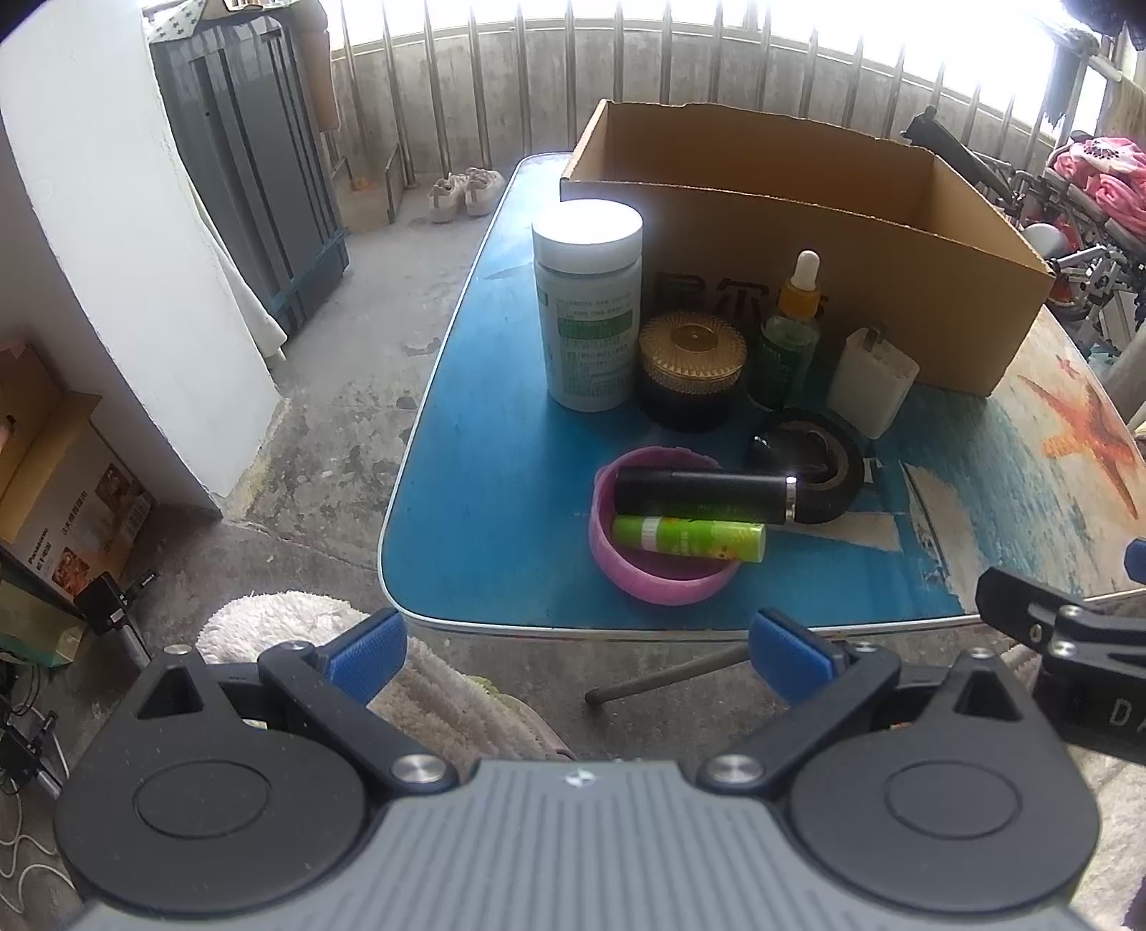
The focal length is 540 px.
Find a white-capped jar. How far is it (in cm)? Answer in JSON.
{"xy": [588, 301], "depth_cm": 23.5}
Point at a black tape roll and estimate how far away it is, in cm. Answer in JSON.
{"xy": [823, 466], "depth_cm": 25.1}
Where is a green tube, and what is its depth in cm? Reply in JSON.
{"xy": [687, 538], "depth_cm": 21.2}
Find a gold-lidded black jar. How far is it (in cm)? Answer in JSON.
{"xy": [691, 369], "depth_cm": 25.5}
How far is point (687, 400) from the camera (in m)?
0.27
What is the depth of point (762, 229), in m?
0.25
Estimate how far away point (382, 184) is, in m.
1.45
